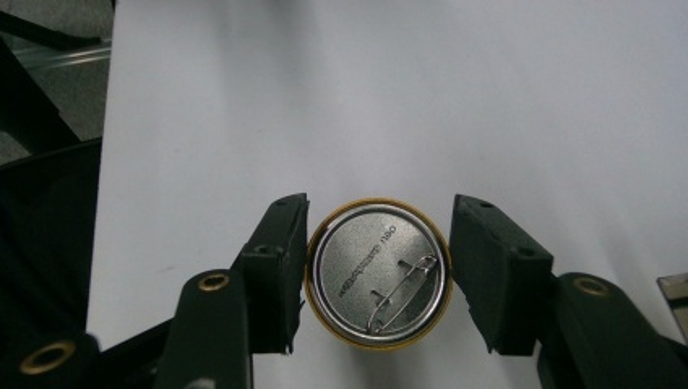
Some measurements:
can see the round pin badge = True.
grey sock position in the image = Not in frame.
